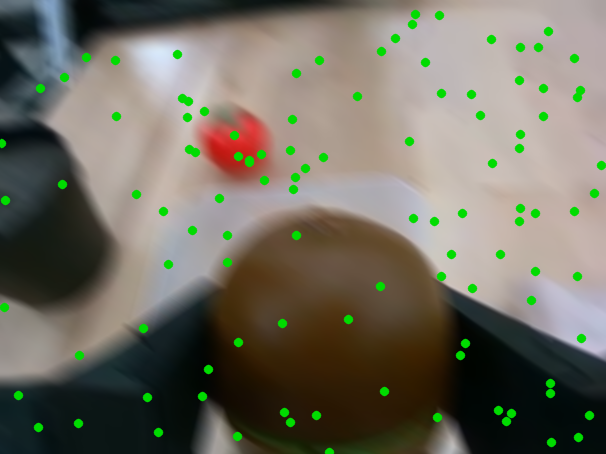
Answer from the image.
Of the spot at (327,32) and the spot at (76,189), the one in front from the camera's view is the spot at (76,189).
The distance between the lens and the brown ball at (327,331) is 69 millimeters.
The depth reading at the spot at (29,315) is 300 millimeters.
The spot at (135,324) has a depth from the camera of 283 millimeters.
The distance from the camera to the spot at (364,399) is 68 millimeters.
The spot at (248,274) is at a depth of 78 millimeters.
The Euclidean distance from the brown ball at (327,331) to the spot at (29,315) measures 319 millimeters.
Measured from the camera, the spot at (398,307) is 72 millimeters away.
